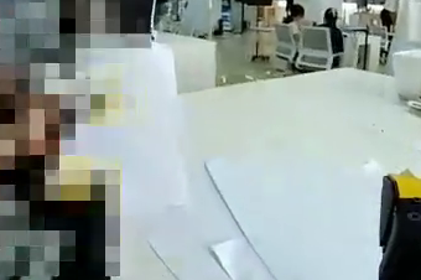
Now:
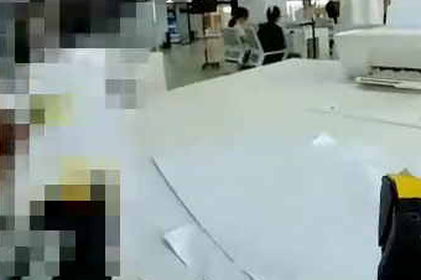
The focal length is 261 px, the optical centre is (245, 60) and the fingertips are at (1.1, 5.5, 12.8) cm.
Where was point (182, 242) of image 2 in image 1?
[229, 255]
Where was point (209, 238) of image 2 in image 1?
[256, 254]
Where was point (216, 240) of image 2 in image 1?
[261, 258]
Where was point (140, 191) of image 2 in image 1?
[190, 196]
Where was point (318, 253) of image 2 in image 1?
out of view
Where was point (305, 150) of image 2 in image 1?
[353, 174]
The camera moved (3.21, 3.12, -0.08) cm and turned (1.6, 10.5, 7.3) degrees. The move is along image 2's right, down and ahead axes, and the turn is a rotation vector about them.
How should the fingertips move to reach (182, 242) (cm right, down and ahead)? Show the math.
Match in image 1: (229, 255)
Lens distortion: too large to triangulate
Depth by eye: about 19.7 cm
Right of the camera: about -5.9 cm
Down from the camera: about 17.1 cm
From the fingertips = (right, down, depth) - fingertips = (-5.9, 17.1, 19.7) - (1.1, 5.5, 12.8) = (-7.0, 11.6, 6.9) cm
Between the fingers? no
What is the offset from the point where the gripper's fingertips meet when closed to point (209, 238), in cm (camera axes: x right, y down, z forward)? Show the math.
Match in image 1: (256, 254)
Lens distortion: too large to triangulate
Depth by eye: about 20.3 cm
Right of the camera: about -3.3 cm
Down from the camera: about 16.8 cm
From the fingertips = (right, down, depth) - fingertips = (-3.3, 16.8, 20.3) - (1.1, 5.5, 12.8) = (-4.4, 11.3, 7.5) cm
Between the fingers? no
